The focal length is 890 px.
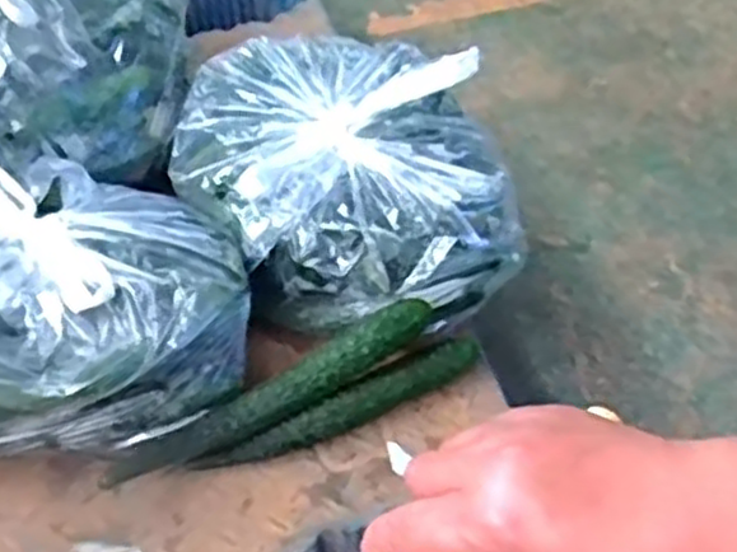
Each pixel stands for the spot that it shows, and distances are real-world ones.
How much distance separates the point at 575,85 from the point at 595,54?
7.5 centimetres

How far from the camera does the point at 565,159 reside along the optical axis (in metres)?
1.184

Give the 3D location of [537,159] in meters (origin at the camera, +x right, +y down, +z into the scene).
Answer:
(0.224, -0.154, 1.182)

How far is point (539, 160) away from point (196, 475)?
0.652 metres

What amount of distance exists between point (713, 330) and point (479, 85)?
1.522 feet

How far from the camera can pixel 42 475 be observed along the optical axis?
750 mm

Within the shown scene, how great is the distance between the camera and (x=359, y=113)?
792 mm

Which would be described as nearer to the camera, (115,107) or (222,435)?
(222,435)

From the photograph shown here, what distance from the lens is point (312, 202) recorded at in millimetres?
760

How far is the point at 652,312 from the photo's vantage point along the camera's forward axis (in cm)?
103.4

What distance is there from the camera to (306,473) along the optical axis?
74.7 centimetres

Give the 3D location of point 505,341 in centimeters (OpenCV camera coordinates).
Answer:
(15.7, 7.5, 102.6)

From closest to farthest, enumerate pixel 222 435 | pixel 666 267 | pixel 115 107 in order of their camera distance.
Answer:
1. pixel 222 435
2. pixel 115 107
3. pixel 666 267

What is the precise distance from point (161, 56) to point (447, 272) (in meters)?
0.361

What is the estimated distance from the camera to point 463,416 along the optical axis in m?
0.782

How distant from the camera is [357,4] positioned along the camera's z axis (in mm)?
1430

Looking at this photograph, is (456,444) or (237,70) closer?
(456,444)

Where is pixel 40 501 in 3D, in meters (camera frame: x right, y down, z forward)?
(-0.271, 0.187, 0.731)

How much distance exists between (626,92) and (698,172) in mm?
186

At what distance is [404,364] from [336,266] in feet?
0.332

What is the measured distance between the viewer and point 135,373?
66.3cm

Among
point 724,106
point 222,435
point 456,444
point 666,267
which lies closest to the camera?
point 456,444

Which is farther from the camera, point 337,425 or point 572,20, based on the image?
point 572,20
